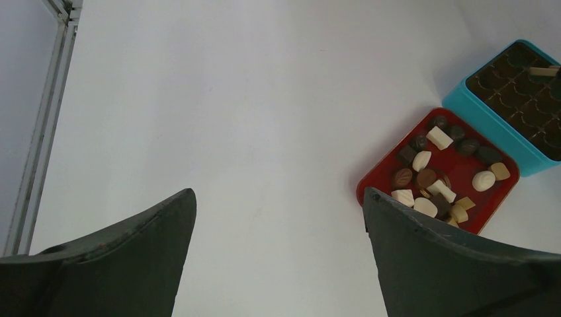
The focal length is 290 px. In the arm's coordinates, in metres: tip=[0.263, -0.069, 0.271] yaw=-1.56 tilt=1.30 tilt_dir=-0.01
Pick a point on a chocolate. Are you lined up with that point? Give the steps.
Chocolate: at (468, 145)
Where the gripper would land if lowered vertically: (268, 251)
Offset right in the image: about 0.317 m
Offset up in the image: about 0.159 m
Image right, in the arm's axes = (cos(yaw), sin(yaw)) = (cos(-1.56), sin(-1.56)) = (0.011, -1.000)
Image up, in the arm's axes = (-sin(yaw), cos(yaw)) = (1.000, 0.011)
Move = offset right * image right + offset up * image up = 0.317 * (0.011, -1.000) + 0.159 * (1.000, 0.011) = (0.162, -0.315) m
Goal = tip + move = (0.263, -0.069) + (0.162, -0.315) = (0.425, -0.384) m
Distance to move = sqrt(0.162^2 + (-0.315)^2) = 0.354 m
Lined up (within 0.02 m)? 0.354 >= 0.02, so no
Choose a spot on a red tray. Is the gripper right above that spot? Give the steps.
Red tray: at (460, 168)
Where the gripper would land if lowered vertically: (268, 251)
Offset right in the image: about 0.306 m
Offset up in the image: about 0.127 m
Image right, in the arm's axes = (cos(yaw), sin(yaw)) = (cos(-1.56), sin(-1.56)) = (0.011, -1.000)
Image up, in the arm's axes = (-sin(yaw), cos(yaw)) = (1.000, 0.011)
Move = offset right * image right + offset up * image up = 0.306 * (0.011, -1.000) + 0.127 * (1.000, 0.011) = (0.130, -0.305) m
Goal = tip + move = (0.263, -0.069) + (0.130, -0.305) = (0.393, -0.374) m
Distance to move = sqrt(0.130^2 + (-0.305)^2) = 0.332 m
Lined up (within 0.02 m)? 0.332 >= 0.02, so no
